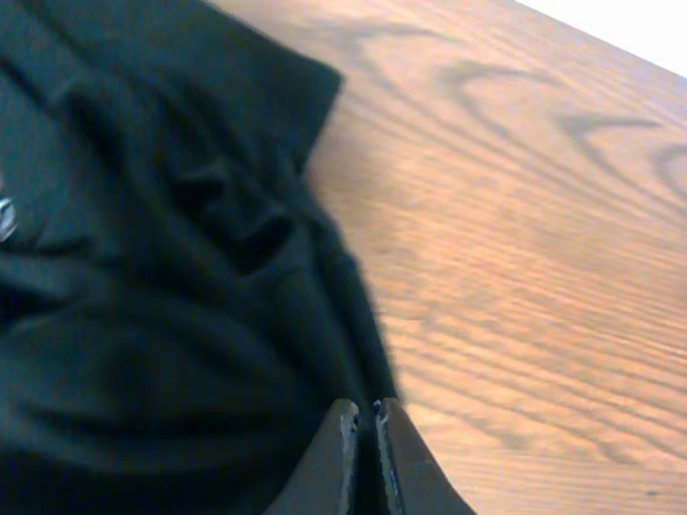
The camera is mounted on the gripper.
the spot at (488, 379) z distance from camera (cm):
30.4
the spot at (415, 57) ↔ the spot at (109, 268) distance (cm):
24.9
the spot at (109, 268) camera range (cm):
24.4
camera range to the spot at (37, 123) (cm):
24.8
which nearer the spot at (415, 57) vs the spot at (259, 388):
spot at (259, 388)
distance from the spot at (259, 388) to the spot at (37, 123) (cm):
18.1
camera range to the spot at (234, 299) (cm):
26.1
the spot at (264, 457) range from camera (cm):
25.4
